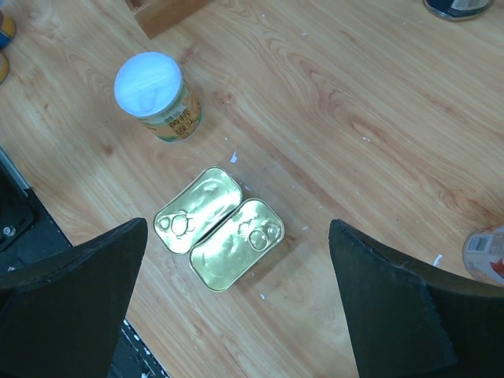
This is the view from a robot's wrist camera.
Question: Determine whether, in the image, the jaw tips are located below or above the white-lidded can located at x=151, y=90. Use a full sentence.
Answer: In the image, the jaw tips are below the white-lidded can located at x=151, y=90.

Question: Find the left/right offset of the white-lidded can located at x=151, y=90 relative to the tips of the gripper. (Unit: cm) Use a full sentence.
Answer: The TCP must translate sideways to align with the white-lidded can located at x=151, y=90, by 9.7 centimetres left.

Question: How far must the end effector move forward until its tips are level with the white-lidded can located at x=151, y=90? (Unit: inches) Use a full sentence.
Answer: Projected onto the approach axis, the distance from the fingertips to the white-lidded can located at x=151, y=90 comes to 8.0 inches.

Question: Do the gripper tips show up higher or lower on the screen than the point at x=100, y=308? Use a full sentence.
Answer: The gripper tips are higher in the picture.

